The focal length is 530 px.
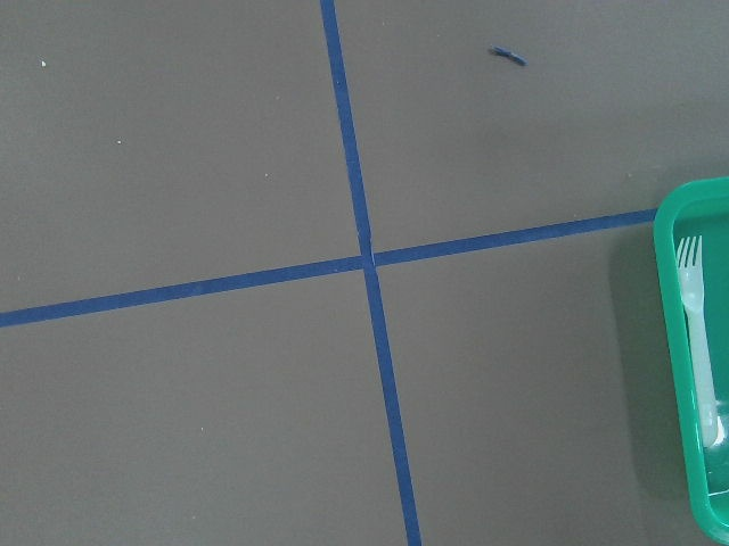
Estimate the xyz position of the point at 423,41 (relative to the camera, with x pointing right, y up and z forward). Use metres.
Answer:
(0.043, 0.172, 0.388)

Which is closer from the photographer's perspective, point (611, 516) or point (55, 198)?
point (55, 198)

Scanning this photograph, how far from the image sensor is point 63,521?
36.9 centimetres

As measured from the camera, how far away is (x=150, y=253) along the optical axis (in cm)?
37.5

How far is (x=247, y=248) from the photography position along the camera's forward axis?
1.244ft

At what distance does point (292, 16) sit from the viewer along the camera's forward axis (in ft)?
1.253

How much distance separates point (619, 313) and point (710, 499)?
137mm

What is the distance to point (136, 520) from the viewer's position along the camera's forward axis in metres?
0.373

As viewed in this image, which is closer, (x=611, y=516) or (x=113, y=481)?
(x=113, y=481)

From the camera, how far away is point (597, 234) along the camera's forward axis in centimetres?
39.7

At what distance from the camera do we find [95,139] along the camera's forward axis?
372 mm

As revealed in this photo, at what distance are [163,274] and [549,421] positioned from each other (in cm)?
30.1

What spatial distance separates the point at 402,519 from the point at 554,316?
0.186 meters

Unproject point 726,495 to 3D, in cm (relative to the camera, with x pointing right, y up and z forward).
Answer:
(26.8, -16.4, 38.9)

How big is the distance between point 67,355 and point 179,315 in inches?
3.21

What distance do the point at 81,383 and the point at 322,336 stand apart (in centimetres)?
17.2

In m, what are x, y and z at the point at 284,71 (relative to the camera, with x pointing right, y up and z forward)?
(-0.058, 0.148, 0.382)

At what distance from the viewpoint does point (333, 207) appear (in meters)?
0.384

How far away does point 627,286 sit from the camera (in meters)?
0.398

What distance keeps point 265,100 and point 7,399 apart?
0.278 metres
